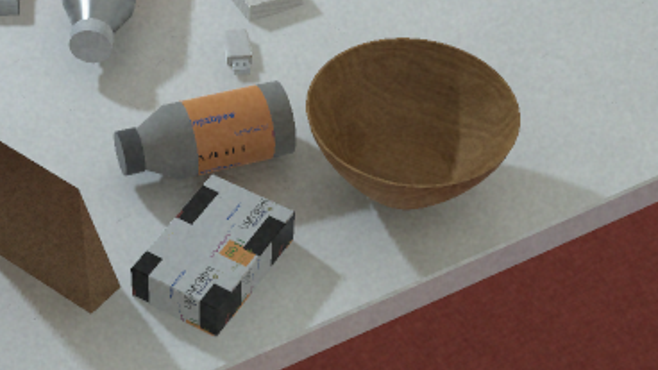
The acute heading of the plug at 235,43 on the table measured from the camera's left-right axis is 81 deg.
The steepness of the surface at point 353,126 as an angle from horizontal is 53 deg.
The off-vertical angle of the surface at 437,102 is 35 deg.
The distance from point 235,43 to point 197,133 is 13.4 cm.
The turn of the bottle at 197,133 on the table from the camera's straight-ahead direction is 65 deg.
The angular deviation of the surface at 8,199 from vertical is 0 deg.
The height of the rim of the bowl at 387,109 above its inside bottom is 5.9 cm.
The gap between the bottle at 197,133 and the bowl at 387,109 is 1.6 cm.
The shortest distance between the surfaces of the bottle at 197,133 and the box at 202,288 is 1.3 cm.
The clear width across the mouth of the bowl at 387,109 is 13.4 cm.
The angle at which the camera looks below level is 46 deg.
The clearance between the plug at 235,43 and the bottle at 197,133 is 4.8 cm.
